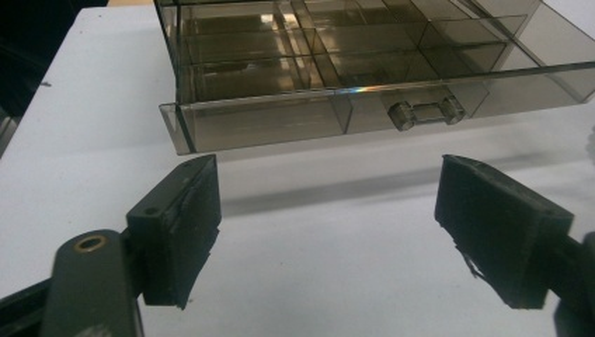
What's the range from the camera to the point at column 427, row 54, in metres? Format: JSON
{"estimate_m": 0.201}
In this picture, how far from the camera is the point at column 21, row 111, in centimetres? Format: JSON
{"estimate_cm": 107.2}
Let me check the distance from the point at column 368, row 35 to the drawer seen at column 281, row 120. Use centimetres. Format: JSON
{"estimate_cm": 9.2}
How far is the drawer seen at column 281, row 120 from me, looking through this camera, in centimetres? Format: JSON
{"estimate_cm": 13.6}
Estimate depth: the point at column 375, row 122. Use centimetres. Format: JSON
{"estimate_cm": 14.7}
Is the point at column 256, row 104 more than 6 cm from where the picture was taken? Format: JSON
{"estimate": true}
